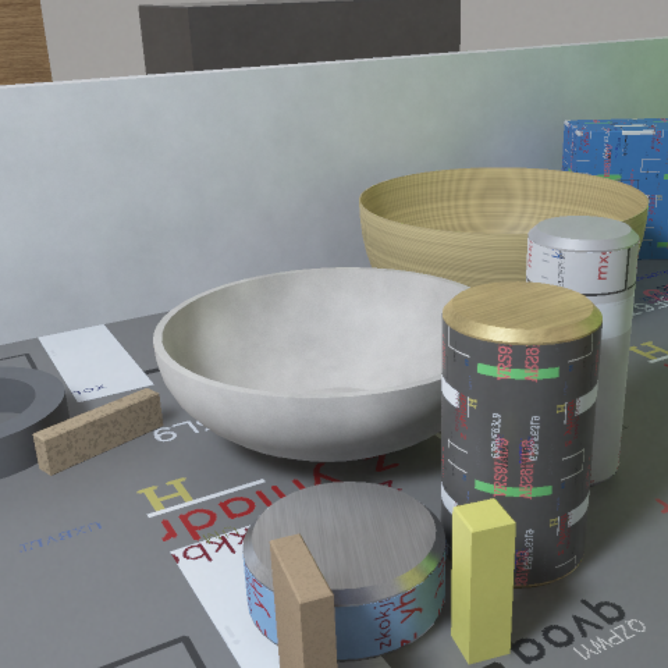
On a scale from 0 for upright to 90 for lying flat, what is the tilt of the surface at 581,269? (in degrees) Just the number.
0
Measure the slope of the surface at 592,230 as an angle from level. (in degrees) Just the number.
0
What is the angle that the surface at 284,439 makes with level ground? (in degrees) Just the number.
62
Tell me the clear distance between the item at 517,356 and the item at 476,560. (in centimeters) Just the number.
2.3
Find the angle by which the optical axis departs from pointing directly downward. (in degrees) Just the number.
68
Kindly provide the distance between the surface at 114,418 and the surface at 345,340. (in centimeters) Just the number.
16.0
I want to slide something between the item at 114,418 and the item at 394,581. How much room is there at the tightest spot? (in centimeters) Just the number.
15.2
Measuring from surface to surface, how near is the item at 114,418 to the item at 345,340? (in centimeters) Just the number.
2.1
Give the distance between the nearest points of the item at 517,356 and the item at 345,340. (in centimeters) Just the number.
1.8
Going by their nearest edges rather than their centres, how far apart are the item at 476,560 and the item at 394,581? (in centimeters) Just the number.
0.7
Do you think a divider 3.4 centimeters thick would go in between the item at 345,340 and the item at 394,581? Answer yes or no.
No.
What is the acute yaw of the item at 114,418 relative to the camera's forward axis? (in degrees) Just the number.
45
